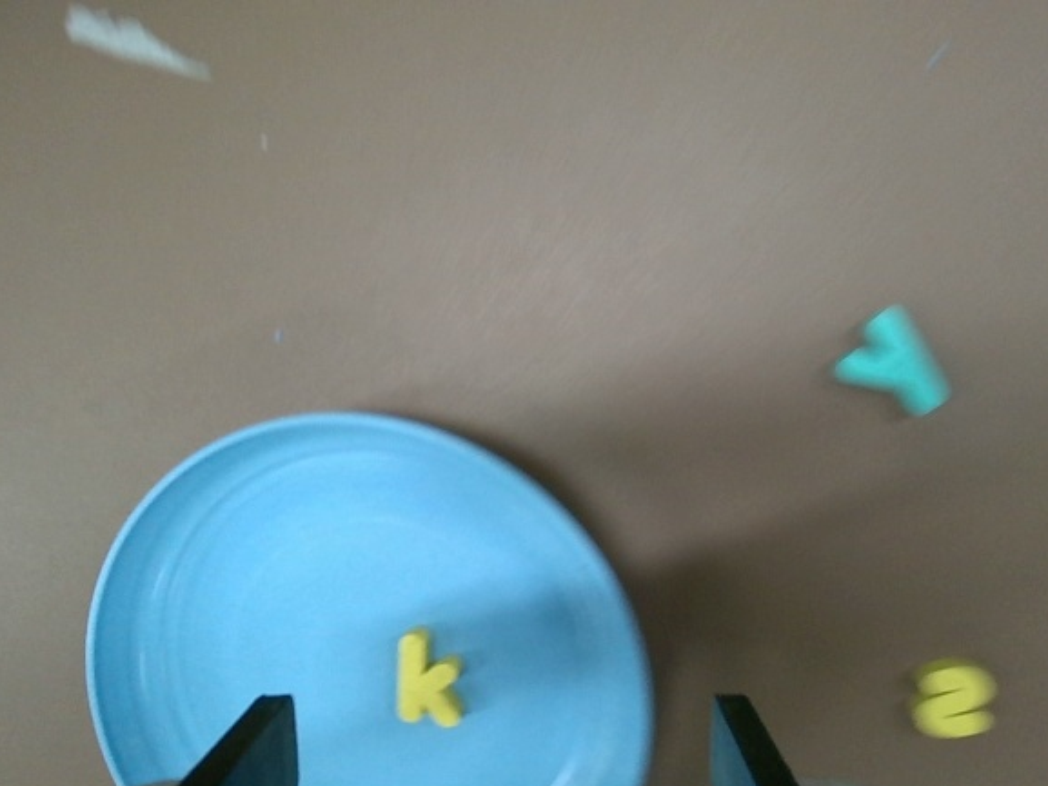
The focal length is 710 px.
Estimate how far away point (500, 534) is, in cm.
23.5
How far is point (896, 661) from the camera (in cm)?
23.8
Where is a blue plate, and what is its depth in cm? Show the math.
Location: (273, 570)
Endpoints: (88, 642), (640, 642)
Apparent size = 640 - 88 = 552 px
True size ≈ 19.3 cm
Depth = focal length * true size / apparent size = 710 * 19.3 / 552 = 24.8 cm
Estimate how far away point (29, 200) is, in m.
0.256
